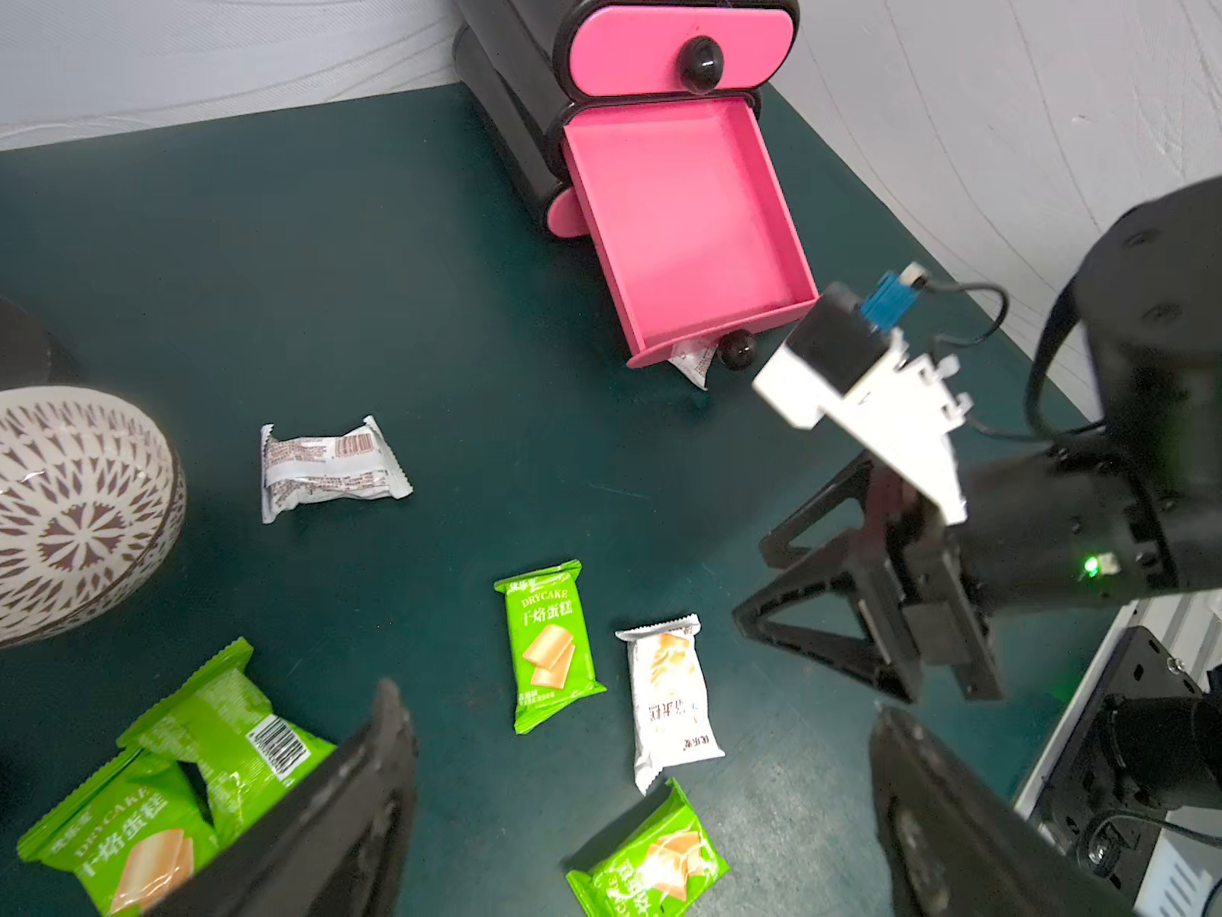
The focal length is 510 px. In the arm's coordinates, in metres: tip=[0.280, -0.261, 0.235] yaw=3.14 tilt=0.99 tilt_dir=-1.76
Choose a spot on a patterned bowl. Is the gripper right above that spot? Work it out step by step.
Patterned bowl: pixel (40, 507)
Where the gripper would land: (535, 740)
Gap right in the image ~ -0.255 m
Gap up in the image ~ 0.097 m
Image right, in the arm's axes = (cos(yaw), sin(yaw)) = (cos(3.14), sin(3.14)) = (-1.000, 0.002)
Image up, in the arm's axes = (-sin(yaw), cos(yaw)) = (-0.002, -1.000)
Move = gap right * image right + gap up * image up = -0.255 * (-1.000, 0.002) + 0.097 * (-0.002, -1.000) = (0.255, -0.098) m
Target = tip + move = (0.280, -0.261) + (0.255, -0.098) = (0.535, -0.359) m
Length of the move = sqrt(0.255**2 + (-0.098)**2) = 0.273 m
Lined up (within 0.02 m)? 0.273 >= 0.02, so no
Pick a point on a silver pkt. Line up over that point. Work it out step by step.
Silver pkt: pixel (325, 470)
Where the gripper would land: (535, 740)
Gap right in the image ~ -0.131 m
Gap up in the image ~ 0.127 m
Image right, in the arm's axes = (cos(yaw), sin(yaw)) = (cos(3.14), sin(3.14)) = (-1.000, 0.002)
Image up, in the arm's axes = (-sin(yaw), cos(yaw)) = (-0.002, -1.000)
Move = gap right * image right + gap up * image up = -0.131 * (-1.000, 0.002) + 0.127 * (-0.002, -1.000) = (0.131, -0.127) m
Target = tip + move = (0.280, -0.261) + (0.131, -0.127) = (0.411, -0.388) m
Length of the move = sqrt(0.131**2 + (-0.127)**2) = 0.182 m
Lined up before the move (within 0.02 m)? 0.182 >= 0.02, so no
